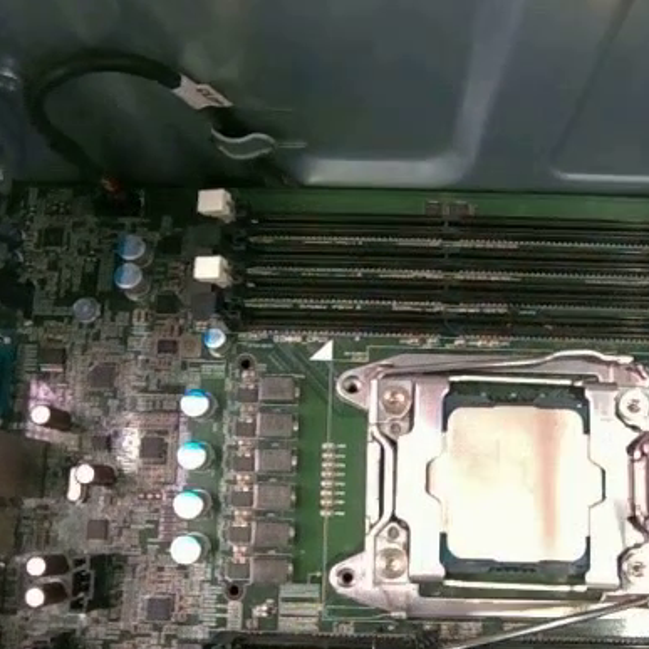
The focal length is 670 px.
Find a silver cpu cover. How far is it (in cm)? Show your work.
Location: (508, 478)
Edge pixels: (506, 357), (511, 615)
Apparent span = sqrt((511 - 506)^2 + (615 - 357)^2) = 258 px
Actual span: about 7.4 cm
Depth = focal length * actual span / apparent span = 670 * 7.4 / 258 = 19.2 cm
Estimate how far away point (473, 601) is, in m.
0.188
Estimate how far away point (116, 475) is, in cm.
19.5
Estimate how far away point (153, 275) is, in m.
0.204
